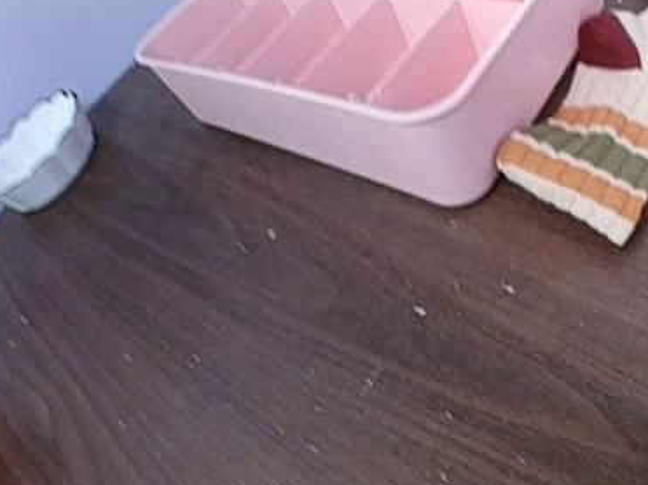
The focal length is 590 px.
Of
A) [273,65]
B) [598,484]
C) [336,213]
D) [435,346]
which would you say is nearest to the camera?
[598,484]

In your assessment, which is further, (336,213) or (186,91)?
(186,91)

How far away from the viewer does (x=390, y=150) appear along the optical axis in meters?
0.309

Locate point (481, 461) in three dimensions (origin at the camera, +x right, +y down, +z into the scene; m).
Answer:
(0.070, 0.097, 0.245)

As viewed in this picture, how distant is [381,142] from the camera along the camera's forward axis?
1.008 feet

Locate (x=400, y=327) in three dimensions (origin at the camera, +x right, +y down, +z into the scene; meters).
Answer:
(0.040, 0.044, 0.304)

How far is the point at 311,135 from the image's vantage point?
14.21 inches

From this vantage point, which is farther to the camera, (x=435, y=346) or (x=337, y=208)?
(x=337, y=208)

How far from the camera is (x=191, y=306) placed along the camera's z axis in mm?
376

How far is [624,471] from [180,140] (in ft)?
1.382

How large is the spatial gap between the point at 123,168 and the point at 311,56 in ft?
0.688

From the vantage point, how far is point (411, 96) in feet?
1.094

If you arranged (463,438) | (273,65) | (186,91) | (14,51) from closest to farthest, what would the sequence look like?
(463,438)
(273,65)
(186,91)
(14,51)

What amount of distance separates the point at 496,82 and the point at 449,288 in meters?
0.109

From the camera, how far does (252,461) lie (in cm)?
29.3

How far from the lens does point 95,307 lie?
1.371 ft

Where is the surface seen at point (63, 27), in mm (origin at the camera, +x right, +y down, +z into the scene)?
(-312, -261, 636)

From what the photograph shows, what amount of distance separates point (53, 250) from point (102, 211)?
0.195 ft

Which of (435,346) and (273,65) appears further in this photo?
(273,65)

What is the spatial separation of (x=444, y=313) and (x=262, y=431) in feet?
0.371

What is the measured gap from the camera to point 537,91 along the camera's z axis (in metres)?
0.323

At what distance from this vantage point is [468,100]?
0.272 m

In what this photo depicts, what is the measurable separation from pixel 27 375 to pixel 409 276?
299 millimetres
